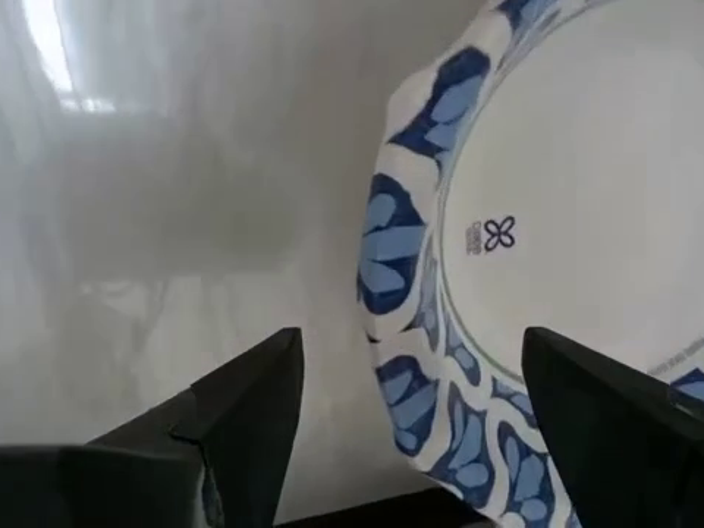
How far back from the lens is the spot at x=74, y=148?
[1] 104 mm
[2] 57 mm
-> 1
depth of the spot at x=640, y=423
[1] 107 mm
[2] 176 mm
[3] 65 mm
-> 3
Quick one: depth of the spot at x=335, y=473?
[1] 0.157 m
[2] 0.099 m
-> 1
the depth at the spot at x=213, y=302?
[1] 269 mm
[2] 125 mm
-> 2
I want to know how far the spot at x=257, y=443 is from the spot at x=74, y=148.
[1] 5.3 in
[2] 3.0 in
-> 2
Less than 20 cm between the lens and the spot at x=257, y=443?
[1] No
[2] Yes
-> 2
